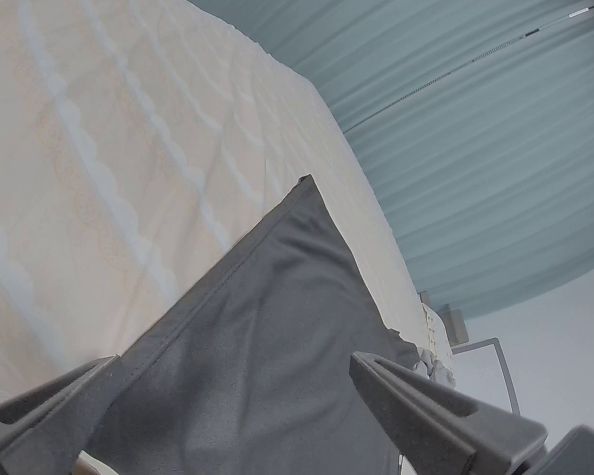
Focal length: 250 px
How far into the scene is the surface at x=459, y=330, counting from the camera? 173.9cm
